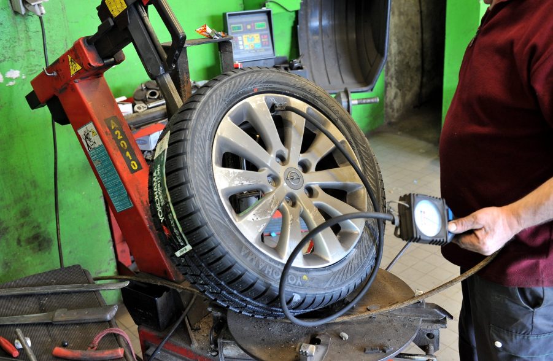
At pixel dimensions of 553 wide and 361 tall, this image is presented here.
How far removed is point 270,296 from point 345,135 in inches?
23.6

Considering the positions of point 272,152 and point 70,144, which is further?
point 70,144

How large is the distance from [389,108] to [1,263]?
410cm

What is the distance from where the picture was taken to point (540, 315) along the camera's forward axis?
4.24 feet

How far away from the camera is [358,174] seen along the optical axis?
4.51 feet

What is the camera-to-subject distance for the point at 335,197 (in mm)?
1533

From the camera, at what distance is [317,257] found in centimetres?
135

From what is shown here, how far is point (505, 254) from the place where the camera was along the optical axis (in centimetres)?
131

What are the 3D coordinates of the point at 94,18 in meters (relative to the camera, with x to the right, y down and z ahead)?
(-0.87, -0.77, 2.31)

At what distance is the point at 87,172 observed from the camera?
7.79ft

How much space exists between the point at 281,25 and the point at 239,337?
3.03 m

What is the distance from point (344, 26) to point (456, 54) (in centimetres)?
105

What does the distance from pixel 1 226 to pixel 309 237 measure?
5.37 feet

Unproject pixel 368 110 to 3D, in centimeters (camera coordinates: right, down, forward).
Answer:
(94, -72, 496)

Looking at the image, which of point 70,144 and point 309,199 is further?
point 70,144

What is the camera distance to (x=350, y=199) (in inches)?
60.2

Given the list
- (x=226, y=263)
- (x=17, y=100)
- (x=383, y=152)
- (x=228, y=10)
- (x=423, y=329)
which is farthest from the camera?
(x=383, y=152)

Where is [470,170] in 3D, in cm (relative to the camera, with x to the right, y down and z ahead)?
(55, -3, 136)

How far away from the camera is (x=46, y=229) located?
2262mm

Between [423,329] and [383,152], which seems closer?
[423,329]

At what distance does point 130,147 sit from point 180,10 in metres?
1.63

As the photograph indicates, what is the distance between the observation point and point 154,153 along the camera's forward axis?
1.29m

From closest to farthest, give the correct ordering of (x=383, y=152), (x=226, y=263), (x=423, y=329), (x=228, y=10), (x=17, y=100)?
(x=226, y=263)
(x=423, y=329)
(x=17, y=100)
(x=228, y=10)
(x=383, y=152)
